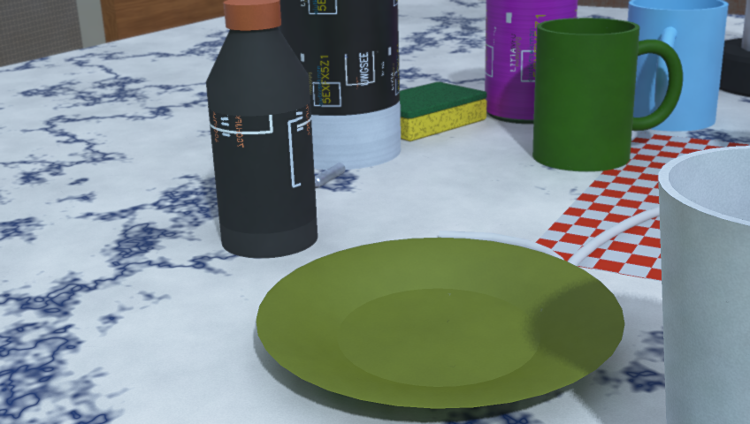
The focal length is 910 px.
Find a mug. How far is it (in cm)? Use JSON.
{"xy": [593, 92], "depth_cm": 61.3}
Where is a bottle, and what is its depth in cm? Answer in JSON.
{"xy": [261, 136], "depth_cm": 48.6}
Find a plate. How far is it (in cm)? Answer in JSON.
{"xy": [440, 322], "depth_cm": 42.6}
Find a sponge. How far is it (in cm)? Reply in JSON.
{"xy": [439, 109], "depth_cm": 72.4}
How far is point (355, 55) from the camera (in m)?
0.63
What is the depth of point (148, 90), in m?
0.91
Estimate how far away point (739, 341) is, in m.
0.26
